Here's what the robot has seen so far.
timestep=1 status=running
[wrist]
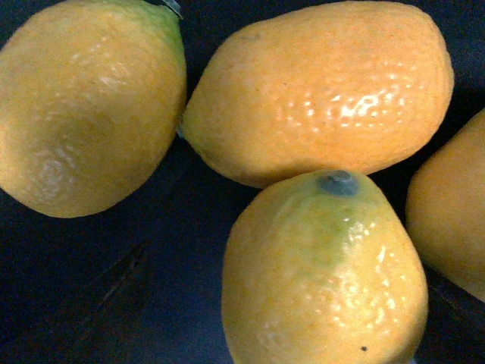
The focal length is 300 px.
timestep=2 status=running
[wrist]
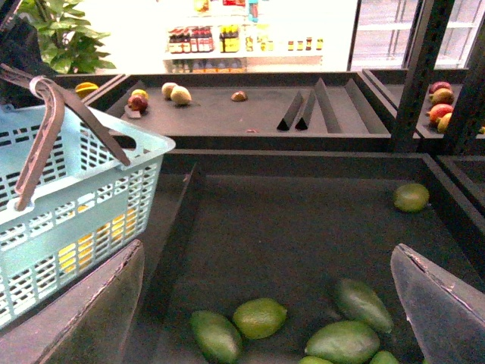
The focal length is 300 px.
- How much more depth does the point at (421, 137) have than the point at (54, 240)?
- ~47.7cm.
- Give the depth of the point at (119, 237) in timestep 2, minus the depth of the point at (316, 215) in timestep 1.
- 43.7cm.
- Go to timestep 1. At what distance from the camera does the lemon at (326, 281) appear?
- ~6.0cm.
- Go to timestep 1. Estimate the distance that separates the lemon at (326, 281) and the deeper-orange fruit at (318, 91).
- ~4.4cm.
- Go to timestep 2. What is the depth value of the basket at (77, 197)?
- ~35.8cm.
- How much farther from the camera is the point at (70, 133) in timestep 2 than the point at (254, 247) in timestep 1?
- 48.8cm.
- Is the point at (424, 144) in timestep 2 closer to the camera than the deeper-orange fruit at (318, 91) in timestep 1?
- No.
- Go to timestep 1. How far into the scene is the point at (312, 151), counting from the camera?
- ~7.8cm.
